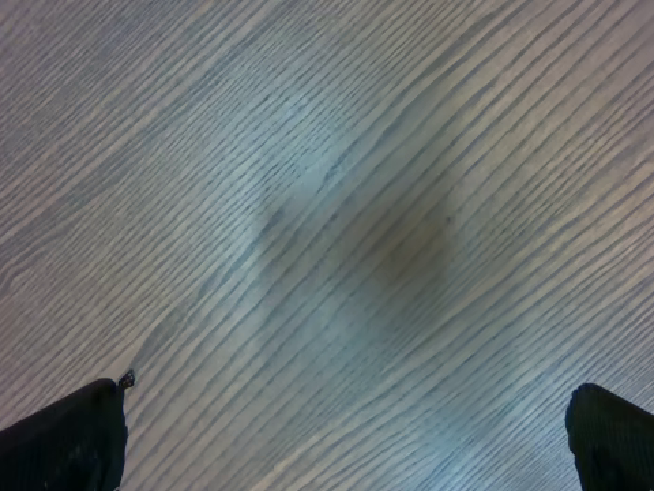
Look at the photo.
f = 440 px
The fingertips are 0.18 meters off the table.
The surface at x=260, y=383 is 0.00 meters above the table.
